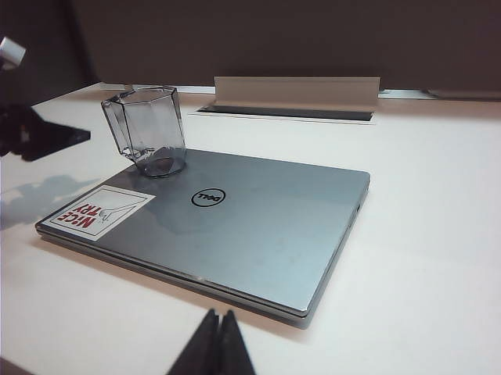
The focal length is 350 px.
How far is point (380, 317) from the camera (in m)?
0.272
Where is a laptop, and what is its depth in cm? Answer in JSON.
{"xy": [244, 230], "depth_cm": 35.0}
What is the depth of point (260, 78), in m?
0.778
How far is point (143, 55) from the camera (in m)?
0.914
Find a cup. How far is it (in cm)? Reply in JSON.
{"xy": [143, 116], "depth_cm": 43.7}
